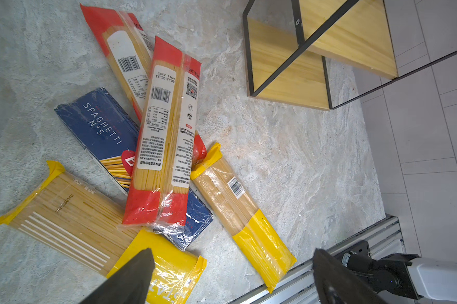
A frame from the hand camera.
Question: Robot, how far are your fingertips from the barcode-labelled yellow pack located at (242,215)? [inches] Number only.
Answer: 10.1

